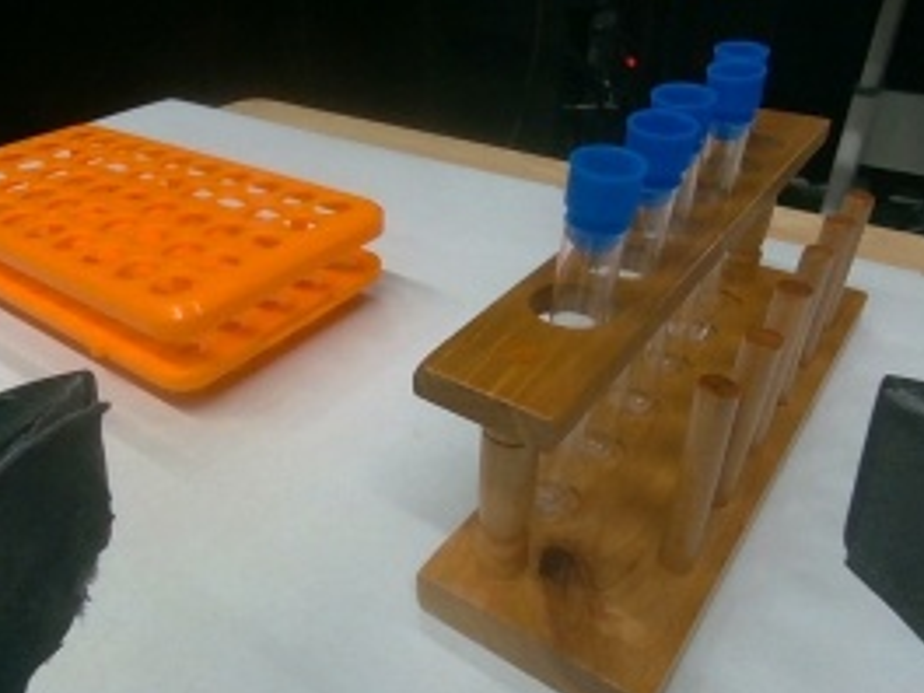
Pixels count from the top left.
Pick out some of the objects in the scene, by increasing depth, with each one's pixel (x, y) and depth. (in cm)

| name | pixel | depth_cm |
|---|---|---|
| blue capped test tube | [603, 183] | 15.4 |
| blue capped test tube | [666, 141] | 17.4 |
| blue capped test tube | [694, 99] | 20.2 |
| blue capped test tube | [740, 82] | 21.3 |
| blue capped test tube | [750, 50] | 24.1 |

